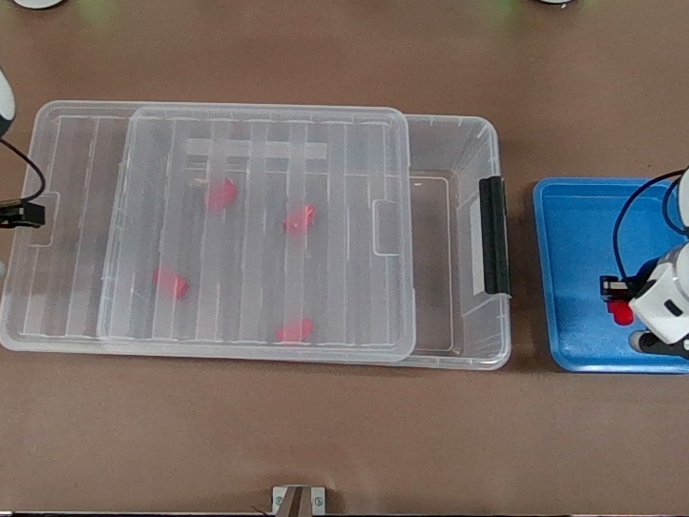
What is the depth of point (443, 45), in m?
1.255
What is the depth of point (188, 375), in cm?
104.2
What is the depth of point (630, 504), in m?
0.958
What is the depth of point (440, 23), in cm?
127.6
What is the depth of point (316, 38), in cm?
125.3
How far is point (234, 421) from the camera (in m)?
1.013
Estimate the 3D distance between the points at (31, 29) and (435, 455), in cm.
111.1
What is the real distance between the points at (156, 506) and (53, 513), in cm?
15.9
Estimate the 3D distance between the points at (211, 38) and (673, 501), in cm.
112.8
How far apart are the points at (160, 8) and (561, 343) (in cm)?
99.3
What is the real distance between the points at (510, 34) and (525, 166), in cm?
28.8
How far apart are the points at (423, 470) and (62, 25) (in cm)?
107.8
